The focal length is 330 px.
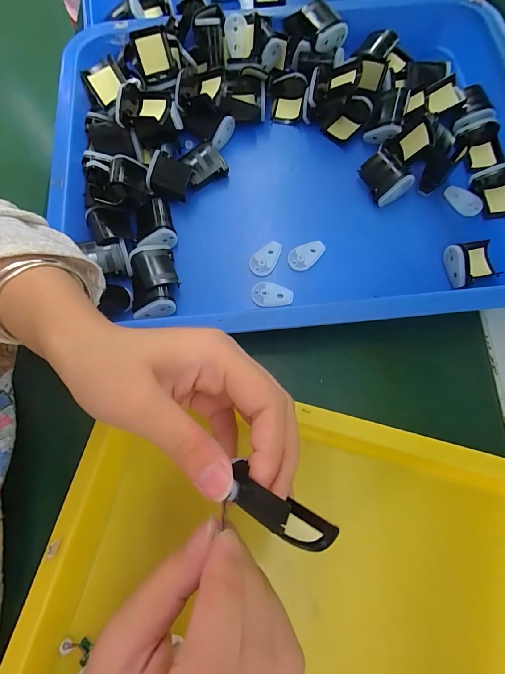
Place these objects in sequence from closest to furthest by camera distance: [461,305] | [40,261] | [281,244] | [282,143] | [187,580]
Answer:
1. [187,580]
2. [40,261]
3. [461,305]
4. [281,244]
5. [282,143]

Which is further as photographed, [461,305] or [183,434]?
[461,305]

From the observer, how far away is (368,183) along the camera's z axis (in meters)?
0.308

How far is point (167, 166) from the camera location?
297 mm

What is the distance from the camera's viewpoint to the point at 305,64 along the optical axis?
0.329m

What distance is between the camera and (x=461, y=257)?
0.275m

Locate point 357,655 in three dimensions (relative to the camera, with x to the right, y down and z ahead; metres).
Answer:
(0.078, 0.237, 0.245)

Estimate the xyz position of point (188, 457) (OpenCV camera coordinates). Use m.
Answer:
(-0.025, 0.048, 0.130)

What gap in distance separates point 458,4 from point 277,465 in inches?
18.09

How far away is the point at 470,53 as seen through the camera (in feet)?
1.148

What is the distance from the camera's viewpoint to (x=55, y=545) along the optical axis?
0.702 feet

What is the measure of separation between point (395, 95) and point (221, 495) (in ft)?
1.208

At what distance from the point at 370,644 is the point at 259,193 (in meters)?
0.385

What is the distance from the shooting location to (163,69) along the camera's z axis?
31.3 centimetres

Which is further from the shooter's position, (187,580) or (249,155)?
(249,155)

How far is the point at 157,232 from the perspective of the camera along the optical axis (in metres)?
0.284

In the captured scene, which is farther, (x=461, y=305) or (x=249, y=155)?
(x=249, y=155)

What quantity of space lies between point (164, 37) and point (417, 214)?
0.281m

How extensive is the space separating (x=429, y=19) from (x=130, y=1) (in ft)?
1.057

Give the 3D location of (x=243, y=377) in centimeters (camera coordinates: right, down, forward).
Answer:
(-0.4, 1.7, 13.9)

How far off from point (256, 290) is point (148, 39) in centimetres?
24.5

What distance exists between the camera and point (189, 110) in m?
0.318

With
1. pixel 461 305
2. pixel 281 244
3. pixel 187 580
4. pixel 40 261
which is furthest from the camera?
pixel 281 244
